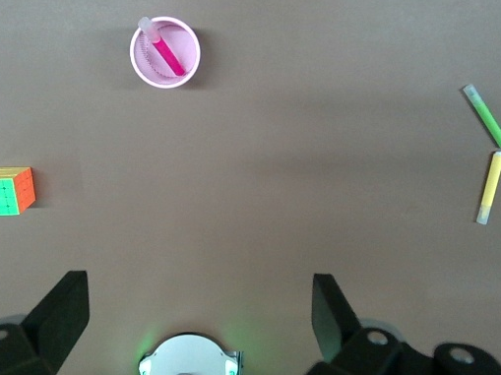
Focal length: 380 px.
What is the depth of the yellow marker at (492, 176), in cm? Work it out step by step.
Physical size: about 13.4 cm
Edges: (480, 223), (500, 151)
Size in pixels = sqrt((500 - 480)^2 + (223 - 151)^2) = 75 px
Depth = focal length * physical size / size in pixels = 380 * 13.4 / 75 = 67.9 cm
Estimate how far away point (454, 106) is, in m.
0.625
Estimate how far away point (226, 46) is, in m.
0.584
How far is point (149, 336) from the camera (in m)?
0.721
